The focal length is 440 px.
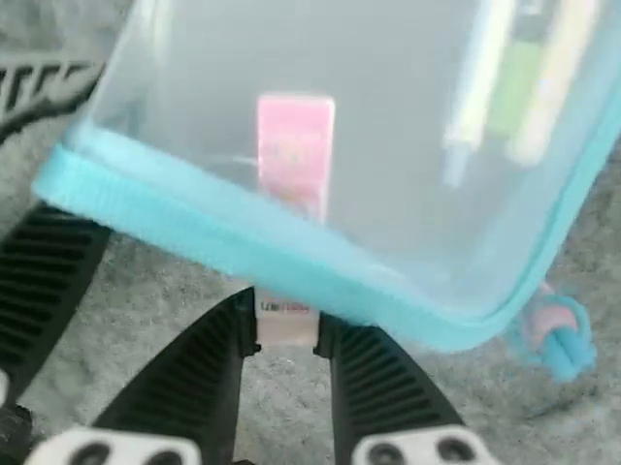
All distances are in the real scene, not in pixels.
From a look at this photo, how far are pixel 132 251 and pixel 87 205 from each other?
10.4cm

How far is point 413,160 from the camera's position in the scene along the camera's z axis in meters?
0.184

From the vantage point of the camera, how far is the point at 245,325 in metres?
0.115

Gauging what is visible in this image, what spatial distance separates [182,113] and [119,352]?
0.435 ft

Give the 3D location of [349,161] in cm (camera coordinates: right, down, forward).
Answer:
(1.3, -3.0, 18.4)

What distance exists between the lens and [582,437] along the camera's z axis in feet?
0.822

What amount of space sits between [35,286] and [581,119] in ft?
0.633

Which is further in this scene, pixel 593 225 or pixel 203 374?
pixel 593 225

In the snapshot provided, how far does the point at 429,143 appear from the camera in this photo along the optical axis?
18.1 cm

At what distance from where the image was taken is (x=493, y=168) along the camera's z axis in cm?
18.4

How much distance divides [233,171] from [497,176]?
0.111m

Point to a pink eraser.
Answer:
(294,146)

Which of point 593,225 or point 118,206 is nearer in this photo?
point 118,206

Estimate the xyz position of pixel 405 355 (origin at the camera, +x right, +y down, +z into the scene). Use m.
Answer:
(0.020, 0.029, 0.103)

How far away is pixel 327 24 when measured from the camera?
16.2 cm

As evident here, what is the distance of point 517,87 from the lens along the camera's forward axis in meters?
0.172

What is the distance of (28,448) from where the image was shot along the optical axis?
251 millimetres

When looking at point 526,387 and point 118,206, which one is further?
point 526,387
